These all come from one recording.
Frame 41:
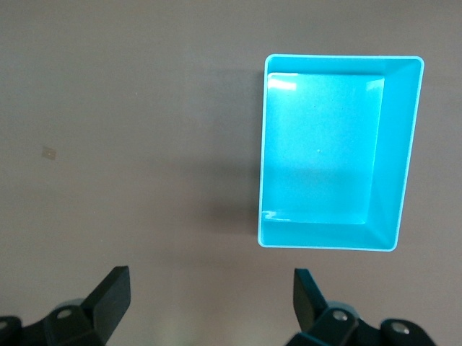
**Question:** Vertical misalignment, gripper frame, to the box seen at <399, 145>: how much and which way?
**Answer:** Should be 7.3 cm up.

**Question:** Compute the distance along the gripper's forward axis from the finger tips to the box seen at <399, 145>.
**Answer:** 31.1 cm.

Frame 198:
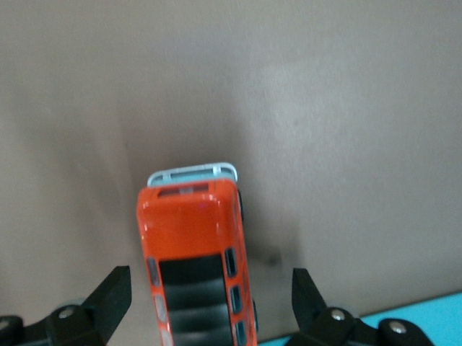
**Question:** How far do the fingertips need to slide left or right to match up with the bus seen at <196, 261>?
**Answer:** From here, 0.5 cm left.

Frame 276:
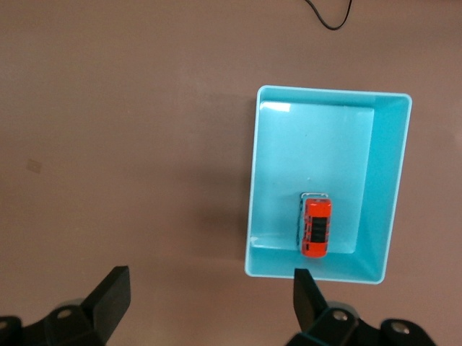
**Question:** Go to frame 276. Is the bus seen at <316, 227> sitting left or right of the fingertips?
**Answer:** Right, I think.

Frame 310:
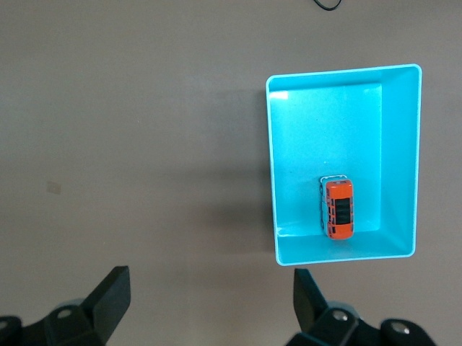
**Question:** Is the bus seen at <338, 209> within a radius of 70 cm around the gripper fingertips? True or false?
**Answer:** true

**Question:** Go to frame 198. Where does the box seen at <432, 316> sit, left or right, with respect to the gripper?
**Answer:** Should be right.

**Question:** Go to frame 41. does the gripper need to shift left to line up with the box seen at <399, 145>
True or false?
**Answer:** false

